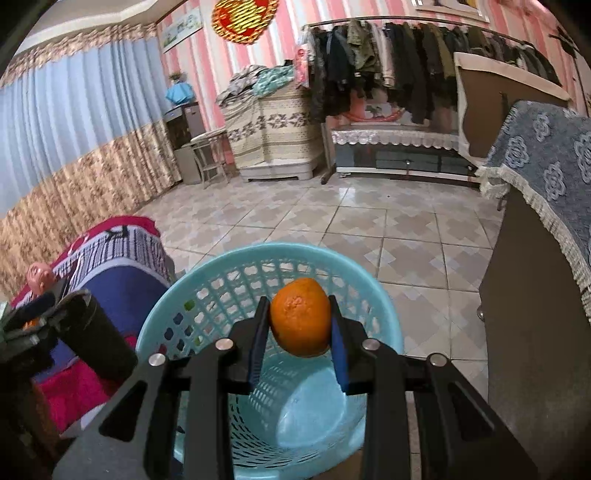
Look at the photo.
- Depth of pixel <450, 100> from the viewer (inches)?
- Its depth is about 50.9 in.
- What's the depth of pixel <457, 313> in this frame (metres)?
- Pixel <457, 313> sits about 0.636 m away.
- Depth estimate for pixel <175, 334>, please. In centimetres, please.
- It's about 22.3 cm away.
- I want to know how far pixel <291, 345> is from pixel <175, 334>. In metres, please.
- It comes to 0.196 m.
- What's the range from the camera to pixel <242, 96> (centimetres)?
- 160.1 cm, roughly.
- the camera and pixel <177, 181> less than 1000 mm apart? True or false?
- false
